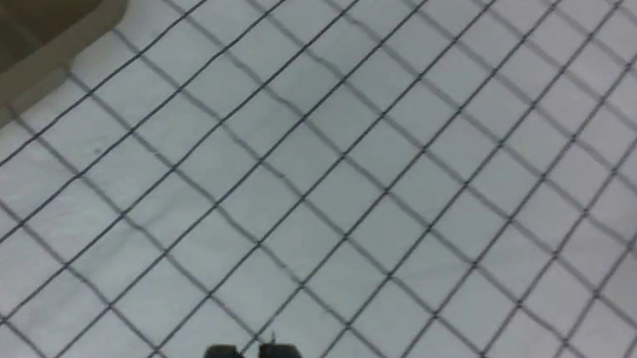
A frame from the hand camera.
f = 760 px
In this picture, how far from the camera is the surface at (x=296, y=240)? A rough figure will do. Don't use digits.
Four hundred ninety-seven millimetres.
In this picture, how far from the camera is the surface at (x=572, y=194)? A rough figure will do. Don't use digits.
Five hundred eighty-six millimetres.
In this picture, how far from the camera is the surface at (x=274, y=55)? A rough figure will do. Don't use digits.
Five hundred sixty millimetres.
In this picture, how far from the camera is the surface at (x=416, y=16)? A rough figure will do. Don't use digits.
Six hundred twenty-three millimetres.
